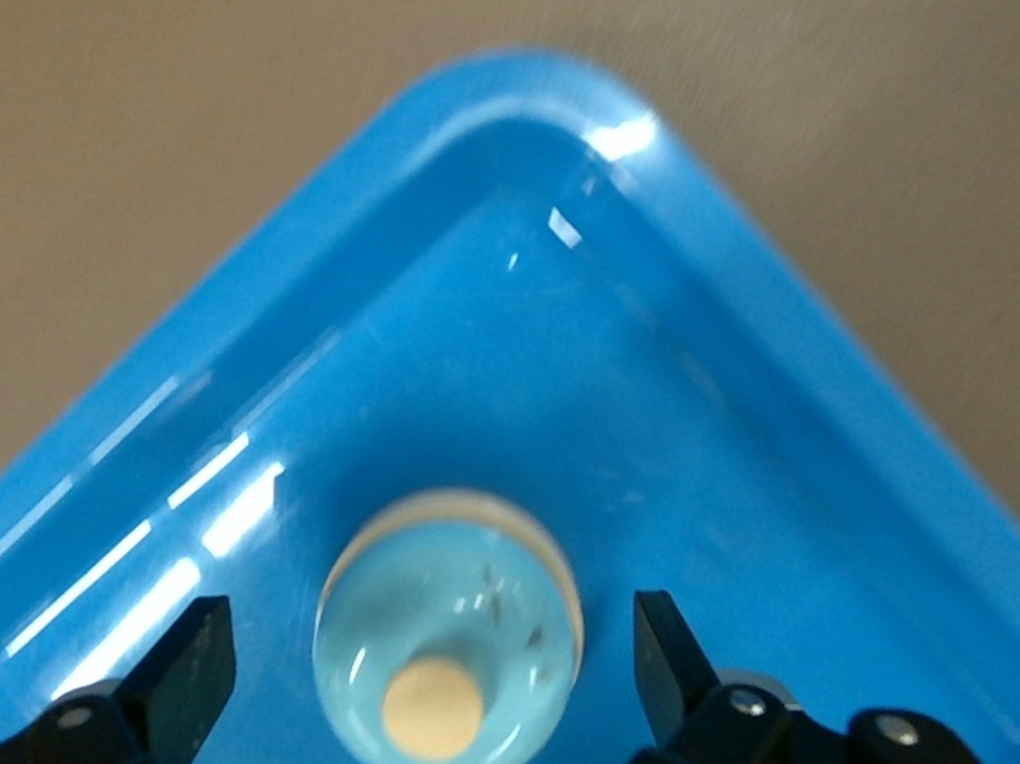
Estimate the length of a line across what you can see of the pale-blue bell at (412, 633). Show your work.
Real span ≈ 6.0 cm
Opposite edges: (314, 633), (583, 633)
Span in the image = 583 − 314 = 269 px
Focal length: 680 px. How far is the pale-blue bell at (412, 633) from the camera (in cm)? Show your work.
Depth = focal length × real span ÷ span in the image = 680 × 6.0 ÷ 269 = 15.2 cm
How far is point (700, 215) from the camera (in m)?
0.14
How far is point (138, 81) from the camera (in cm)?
17.2
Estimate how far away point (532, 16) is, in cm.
16.7
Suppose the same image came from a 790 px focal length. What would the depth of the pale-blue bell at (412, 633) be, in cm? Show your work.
Depth = focal length × real span ÷ span in the image = 790 × 6.0 ÷ 269 = 17.6 cm
